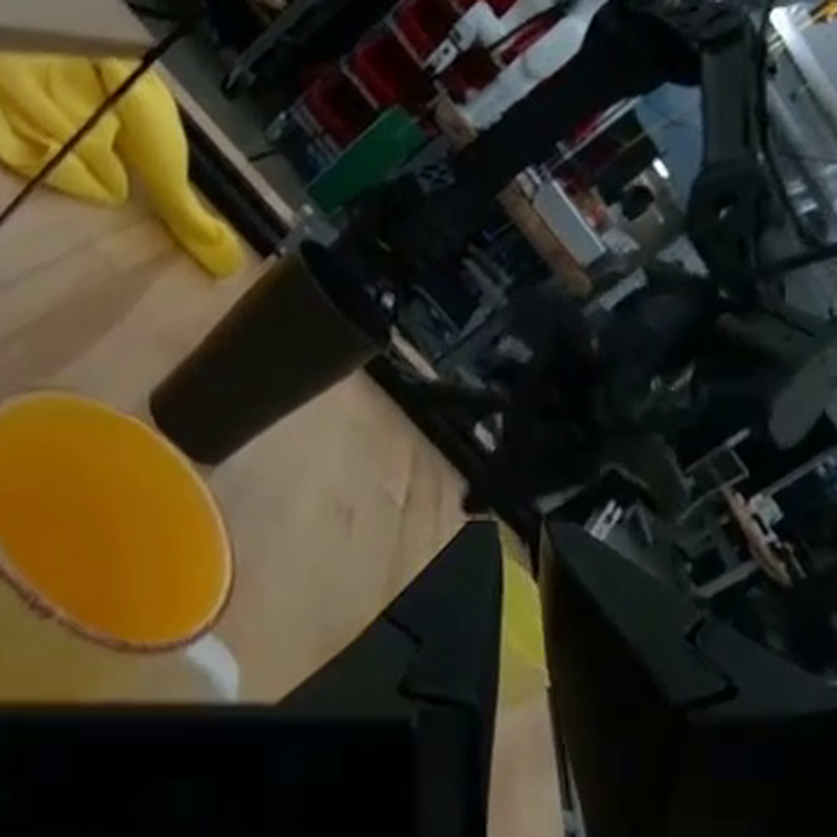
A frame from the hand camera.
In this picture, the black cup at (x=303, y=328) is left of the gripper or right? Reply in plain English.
Left.

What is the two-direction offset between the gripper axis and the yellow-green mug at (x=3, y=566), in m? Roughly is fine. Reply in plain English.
Move 0.11 m to the left and 0.03 m down.

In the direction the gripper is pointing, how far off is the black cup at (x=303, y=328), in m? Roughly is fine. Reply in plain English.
That'd be 0.29 m.

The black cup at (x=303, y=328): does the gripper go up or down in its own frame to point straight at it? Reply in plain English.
In the gripper frame, pointing straight at the black cup at (x=303, y=328) requires the gripper to move down.

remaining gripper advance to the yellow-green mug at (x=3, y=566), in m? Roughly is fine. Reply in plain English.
0.05 m more.

